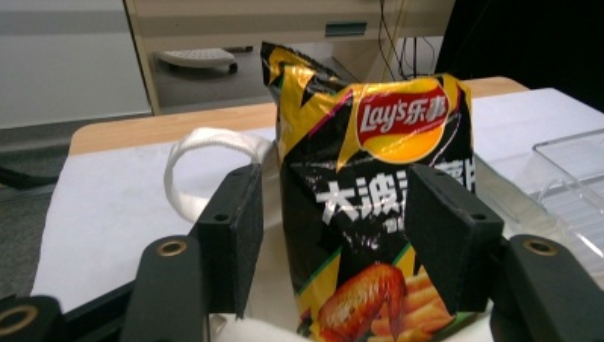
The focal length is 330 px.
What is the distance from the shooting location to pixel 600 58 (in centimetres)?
109.3

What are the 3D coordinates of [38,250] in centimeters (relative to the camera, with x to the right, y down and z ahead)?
(-75.8, 22.9, 93.7)

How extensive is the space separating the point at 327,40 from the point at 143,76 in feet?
2.69

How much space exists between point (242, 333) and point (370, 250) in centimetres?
8.4

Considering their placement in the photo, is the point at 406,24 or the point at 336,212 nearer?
the point at 336,212

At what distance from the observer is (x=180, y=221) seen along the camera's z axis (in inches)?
12.17

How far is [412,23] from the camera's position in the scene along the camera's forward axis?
161.5cm

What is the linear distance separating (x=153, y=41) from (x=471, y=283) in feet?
4.73

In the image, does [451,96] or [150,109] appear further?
[150,109]

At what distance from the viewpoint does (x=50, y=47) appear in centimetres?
112.1

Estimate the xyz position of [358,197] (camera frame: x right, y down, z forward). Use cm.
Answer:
(3.1, 1.5, 18.1)

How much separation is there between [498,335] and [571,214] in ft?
1.26

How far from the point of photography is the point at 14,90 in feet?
3.79

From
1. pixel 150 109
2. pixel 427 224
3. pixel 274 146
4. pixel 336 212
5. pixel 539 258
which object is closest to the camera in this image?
pixel 539 258

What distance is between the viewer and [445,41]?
1.42 m

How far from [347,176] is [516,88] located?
0.64 m

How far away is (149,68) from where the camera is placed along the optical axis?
1302 millimetres

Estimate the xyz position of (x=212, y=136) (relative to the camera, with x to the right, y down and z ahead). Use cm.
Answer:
(-5.5, -2.1, 20.3)

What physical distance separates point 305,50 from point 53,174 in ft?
5.25

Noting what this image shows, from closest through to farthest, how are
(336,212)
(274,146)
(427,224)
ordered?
(427,224) → (336,212) → (274,146)

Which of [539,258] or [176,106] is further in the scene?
[176,106]

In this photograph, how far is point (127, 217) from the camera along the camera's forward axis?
30.7 cm

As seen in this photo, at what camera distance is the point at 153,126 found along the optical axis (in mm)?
448
